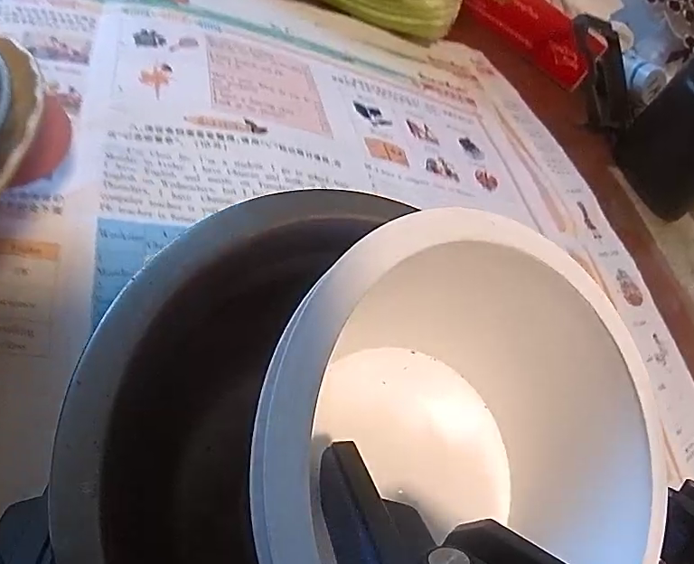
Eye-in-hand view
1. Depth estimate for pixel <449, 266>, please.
0.126 m
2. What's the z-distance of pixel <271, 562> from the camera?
0.075 m
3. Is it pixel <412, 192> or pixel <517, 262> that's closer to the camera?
Pixel <517, 262>
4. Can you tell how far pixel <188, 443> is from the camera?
0.109 m
